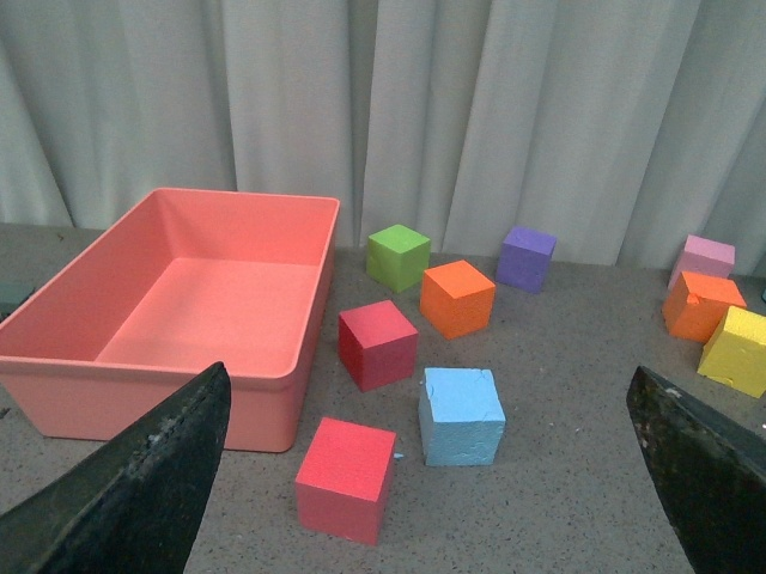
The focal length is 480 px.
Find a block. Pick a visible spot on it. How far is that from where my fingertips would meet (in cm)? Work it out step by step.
Where the fingertips would meet: pixel (431, 381), depth ≈ 10.2 cm
Block: pixel (344, 477), depth ≈ 33.2 cm
Ahead = object depth − fingertip depth = 33.2 − 10.2 = 23.0 cm
Right of the fingertips ≈ -3.7 cm
Down from the fingertips ≈ 11.0 cm
Straight-line distance = √(ahead² + right² + down²) = √(23.0² + (-3.7)² + 11.0²) = 25.8 cm
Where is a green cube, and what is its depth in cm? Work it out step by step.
Pixel: (397, 250)
Opposite edges: (383, 283), (408, 229)
Span in pixels = √((408 − 383)² + (283 − 229)²) = 60 px
Actual span ≈ 8.2 cm
Distance = focal length × actual span / span in pixels = 480 × 8.2 / 60 = 65.6 cm
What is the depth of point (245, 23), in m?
0.571
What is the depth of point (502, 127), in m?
0.612
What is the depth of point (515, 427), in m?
0.455
